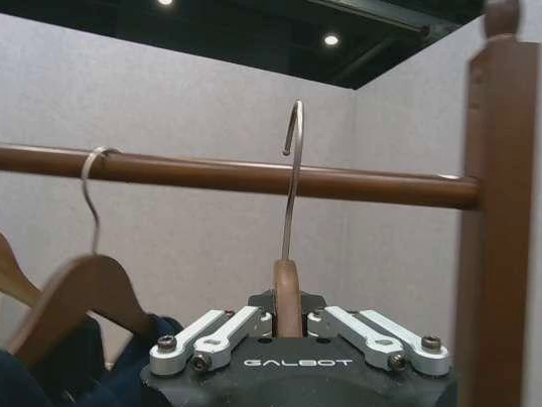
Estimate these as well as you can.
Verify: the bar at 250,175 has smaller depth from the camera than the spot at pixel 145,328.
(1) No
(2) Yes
2
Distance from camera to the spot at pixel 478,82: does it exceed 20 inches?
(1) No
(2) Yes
1
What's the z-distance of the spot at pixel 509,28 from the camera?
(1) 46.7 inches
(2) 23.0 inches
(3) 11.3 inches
3
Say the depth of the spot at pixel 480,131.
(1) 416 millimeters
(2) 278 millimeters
2
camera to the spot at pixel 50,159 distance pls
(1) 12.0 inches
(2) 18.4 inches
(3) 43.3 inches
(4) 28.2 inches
1
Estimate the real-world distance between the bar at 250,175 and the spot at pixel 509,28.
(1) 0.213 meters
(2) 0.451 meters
1
